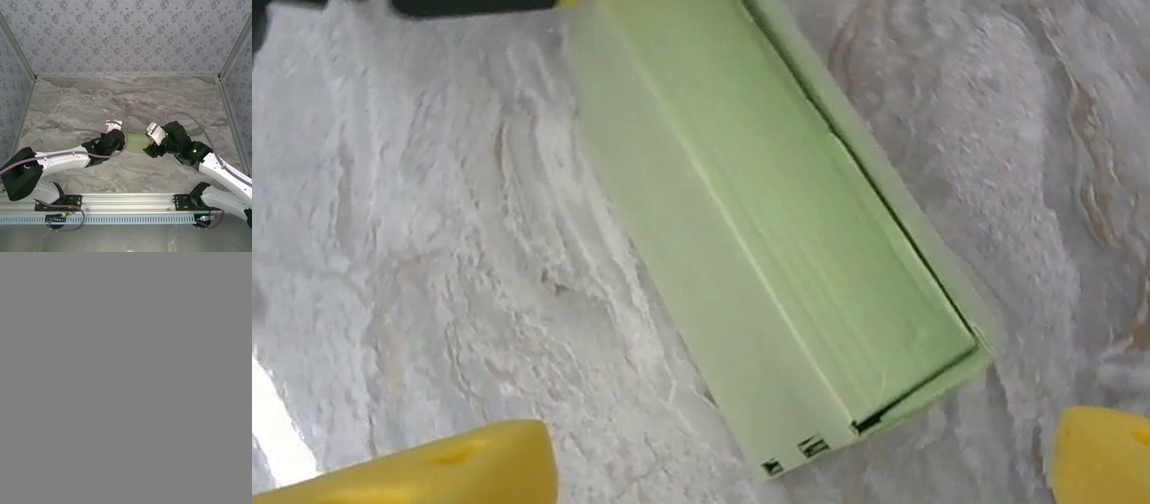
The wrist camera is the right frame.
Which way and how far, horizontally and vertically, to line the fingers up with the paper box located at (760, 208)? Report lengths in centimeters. left by 0.9 centimeters, then up by 0.1 centimeters
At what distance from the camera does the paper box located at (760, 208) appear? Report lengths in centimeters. 15.8 centimeters
